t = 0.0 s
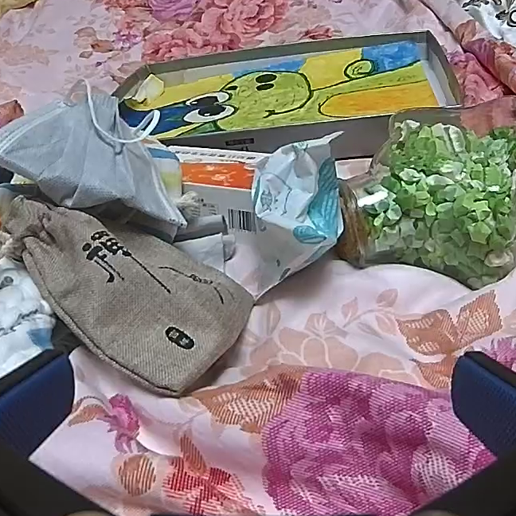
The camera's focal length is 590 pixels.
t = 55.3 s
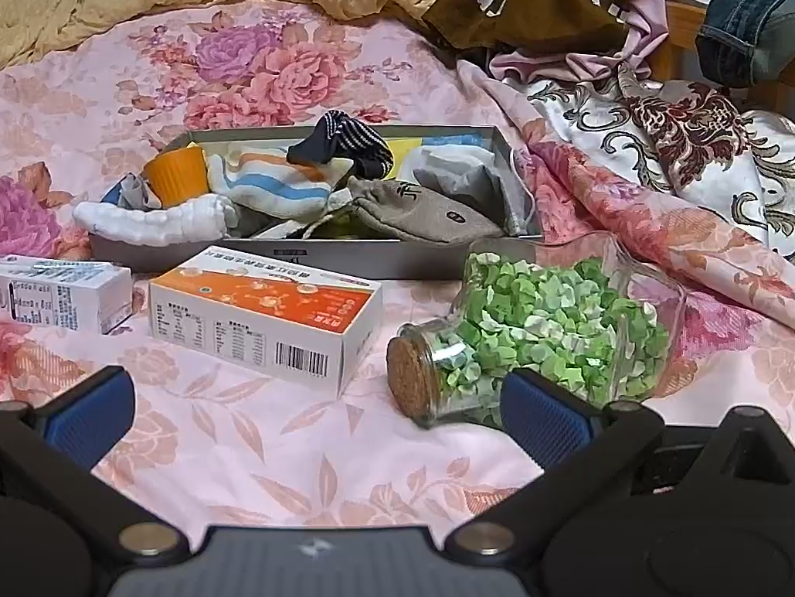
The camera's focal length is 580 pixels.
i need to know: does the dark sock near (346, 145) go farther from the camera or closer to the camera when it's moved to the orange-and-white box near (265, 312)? Closer
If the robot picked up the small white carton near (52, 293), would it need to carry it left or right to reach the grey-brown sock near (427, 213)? Right
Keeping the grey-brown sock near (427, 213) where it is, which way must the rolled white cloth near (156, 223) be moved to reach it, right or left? Right
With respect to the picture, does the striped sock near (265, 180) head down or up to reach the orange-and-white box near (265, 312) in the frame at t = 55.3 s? Down
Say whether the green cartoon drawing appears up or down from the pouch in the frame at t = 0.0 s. Up
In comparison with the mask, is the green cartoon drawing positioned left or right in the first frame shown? Right
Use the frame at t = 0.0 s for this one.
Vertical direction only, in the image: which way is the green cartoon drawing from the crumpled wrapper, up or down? Up
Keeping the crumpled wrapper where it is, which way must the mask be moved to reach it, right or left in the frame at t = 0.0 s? Right
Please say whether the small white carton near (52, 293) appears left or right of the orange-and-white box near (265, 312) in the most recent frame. Left
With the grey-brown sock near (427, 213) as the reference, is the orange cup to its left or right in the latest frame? Left
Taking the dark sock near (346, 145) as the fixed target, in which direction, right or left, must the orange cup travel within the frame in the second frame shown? Right
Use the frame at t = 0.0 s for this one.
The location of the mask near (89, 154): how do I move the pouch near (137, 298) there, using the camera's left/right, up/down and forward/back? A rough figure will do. Left 4 cm; up 7 cm; forward 4 cm
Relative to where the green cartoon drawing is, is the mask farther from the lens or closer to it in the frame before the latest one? Closer
